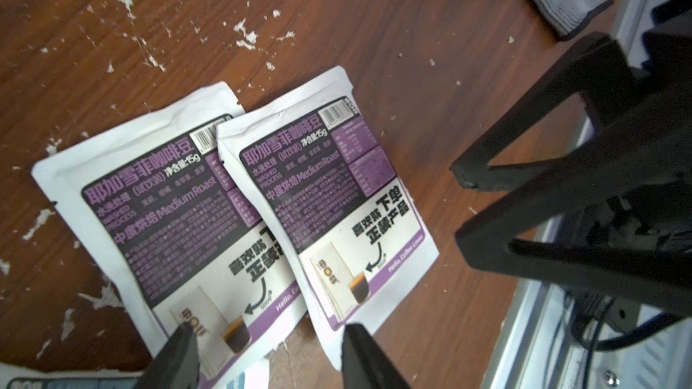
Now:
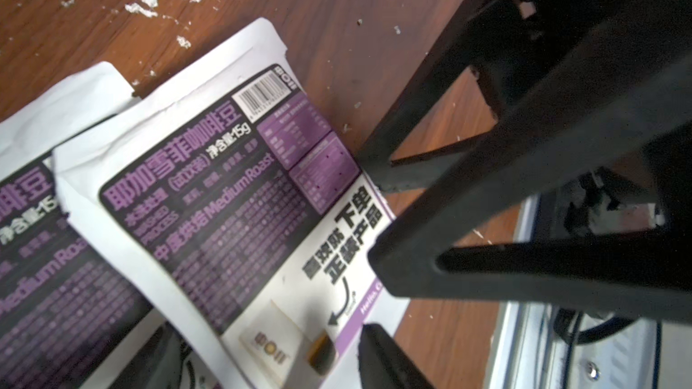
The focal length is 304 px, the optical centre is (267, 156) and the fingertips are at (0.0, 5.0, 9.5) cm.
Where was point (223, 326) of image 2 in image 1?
[300, 249]
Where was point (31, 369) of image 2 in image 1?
[175, 251]
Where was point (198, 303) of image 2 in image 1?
[287, 230]
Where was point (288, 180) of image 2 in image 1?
[348, 170]
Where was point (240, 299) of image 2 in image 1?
[313, 235]
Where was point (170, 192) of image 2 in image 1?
[278, 161]
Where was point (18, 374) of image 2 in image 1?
[168, 252]
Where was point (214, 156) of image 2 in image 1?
[304, 145]
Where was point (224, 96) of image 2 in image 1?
[313, 110]
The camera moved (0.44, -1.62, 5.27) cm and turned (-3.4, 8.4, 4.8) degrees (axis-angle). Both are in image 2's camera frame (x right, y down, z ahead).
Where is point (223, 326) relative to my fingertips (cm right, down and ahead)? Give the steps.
In image 1: (300, 249)
Lens distortion: small
With the camera's turn undone = (300, 249) rotated by (3.4, -8.4, -4.8) degrees = (262, 228)
Disparity in y = 228 - 326 = -98 px
Pixels from centre = 228 - 156 = 72 px
Depth = (focal length * move down - pixels from centre * move ahead) / disparity = (304 * (-1.62) - 72 * 5.27) / (-98) = (-492.48 - 379.44) / (-98) = -871.92 / (-98) = 8.9 cm
Right of the camera ≈ -1.3 cm
Down from the camera ≈ 4.6 cm
From the fingertips = (right, down, depth) - fingertips = (-1.3, 4.6, 8.9) - (0.0, 5.0, 9.5) = (-1.3, -0.4, -0.6) cm
Between the fingers? yes
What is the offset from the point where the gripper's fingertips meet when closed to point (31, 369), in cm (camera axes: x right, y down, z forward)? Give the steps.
In image 1: (175, 251)
Lens distortion: small
With the camera's turn undone = (175, 251) rotated by (3.4, -8.4, -4.8) degrees = (134, 246)
Disparity in y = 246 - 369 = -123 px
Pixels from centre = 246 - 156 = 90 px
Depth = (focal length * move down - pixels from centre * move ahead) / disparity = (304 * (-1.62) - 90 * 5.27) / (-123) = (-492.48 - 474.3) / (-123) = -966.78 / (-123) = 7.9 cm
Right of the camera ≈ -6.1 cm
Down from the camera ≈ 5.2 cm
From the fingertips = (right, down, depth) - fingertips = (-6.1, 5.2, 7.9) - (0.0, 5.0, 9.5) = (-6.1, 0.2, -1.6) cm
Between the fingers? no
